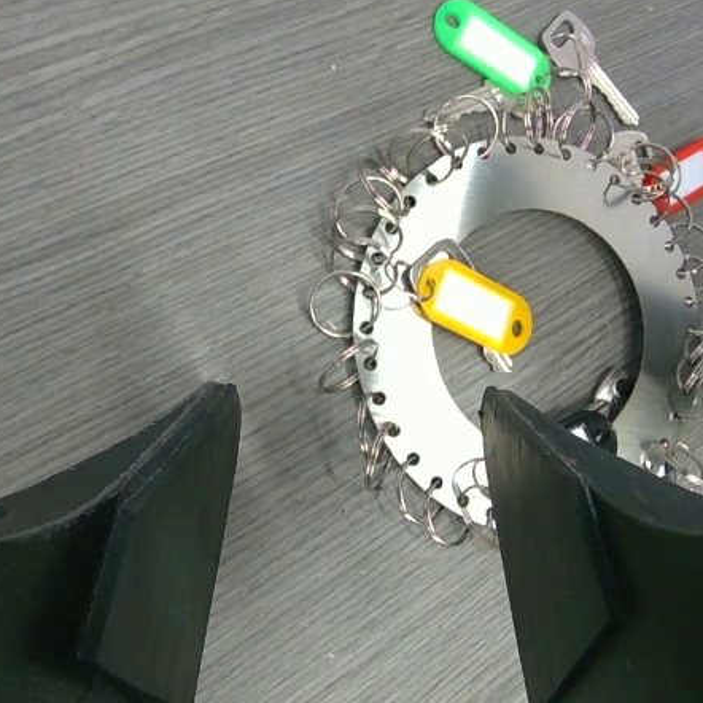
**How far are you from the plain silver key at column 565, row 50? Measure from the fingertips. [cm] Roughly is fine.**
17cm

**Measured only along the gripper's pointing direction, how far away from the fingertips is the green-headed key at column 501, row 54? [cm] Roughly is fine.**
13cm

**How far across, left or right, is the green-headed key at column 501, row 54 from the jaws? [cm] Roughly is fine.**
right by 5cm

